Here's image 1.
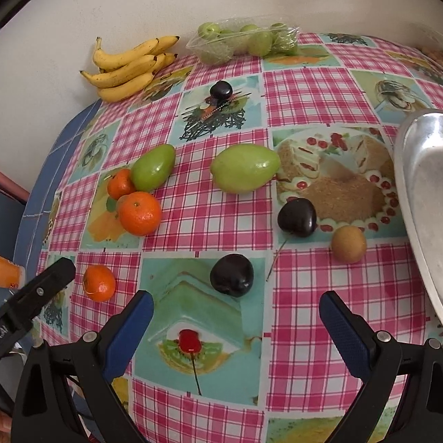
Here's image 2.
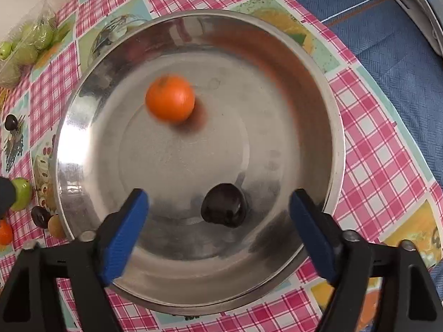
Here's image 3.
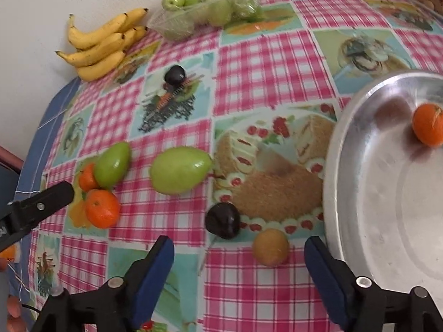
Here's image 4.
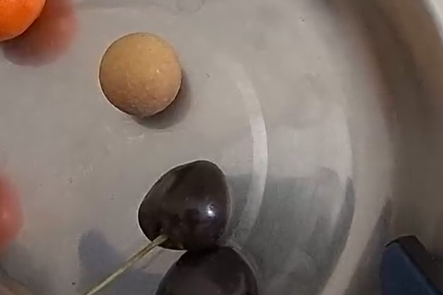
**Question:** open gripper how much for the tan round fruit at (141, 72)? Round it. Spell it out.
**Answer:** One inch.

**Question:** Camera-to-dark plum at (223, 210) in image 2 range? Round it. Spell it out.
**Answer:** Five inches.

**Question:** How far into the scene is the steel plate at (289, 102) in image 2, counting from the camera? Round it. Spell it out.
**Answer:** Six inches.

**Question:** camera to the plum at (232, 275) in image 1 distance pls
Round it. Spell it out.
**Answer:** Five inches.

